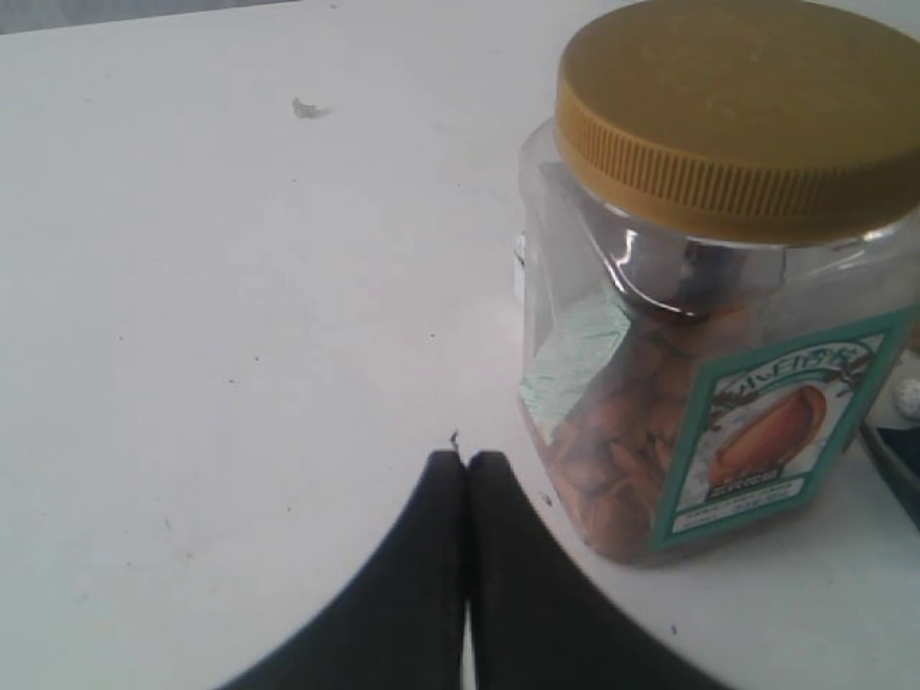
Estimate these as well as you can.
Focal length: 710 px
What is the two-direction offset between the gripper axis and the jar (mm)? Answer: Adjust 49 millimeters to the right and 47 millimeters up.
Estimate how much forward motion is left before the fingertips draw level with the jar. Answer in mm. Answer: Estimated 38 millimeters.
